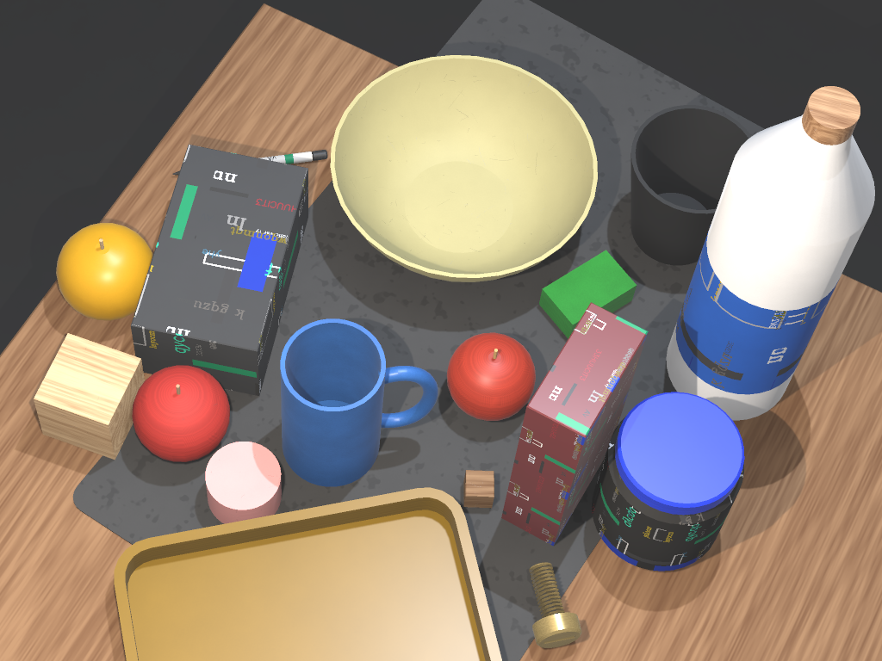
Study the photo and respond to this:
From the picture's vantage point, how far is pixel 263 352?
4.238 ft

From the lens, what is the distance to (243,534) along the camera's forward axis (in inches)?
49.22

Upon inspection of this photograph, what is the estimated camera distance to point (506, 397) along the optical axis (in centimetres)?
128.2

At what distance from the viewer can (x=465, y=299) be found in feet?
4.49

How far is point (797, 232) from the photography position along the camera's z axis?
1127mm

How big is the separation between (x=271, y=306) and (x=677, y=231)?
0.947 feet

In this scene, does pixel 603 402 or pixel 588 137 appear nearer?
pixel 603 402

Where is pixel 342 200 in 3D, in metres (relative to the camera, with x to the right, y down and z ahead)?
(-0.069, -0.090, 1.330)

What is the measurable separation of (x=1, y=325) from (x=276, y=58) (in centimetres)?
69.4

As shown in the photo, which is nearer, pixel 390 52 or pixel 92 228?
pixel 92 228

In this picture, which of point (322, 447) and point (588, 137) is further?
point (588, 137)

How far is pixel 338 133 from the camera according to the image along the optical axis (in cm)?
135.7

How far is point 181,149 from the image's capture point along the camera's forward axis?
1.42 m

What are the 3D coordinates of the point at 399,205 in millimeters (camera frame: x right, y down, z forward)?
(-31, -92, 1397)

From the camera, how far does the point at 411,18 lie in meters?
2.27

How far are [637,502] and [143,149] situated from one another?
1098 millimetres

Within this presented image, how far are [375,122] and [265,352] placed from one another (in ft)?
0.66
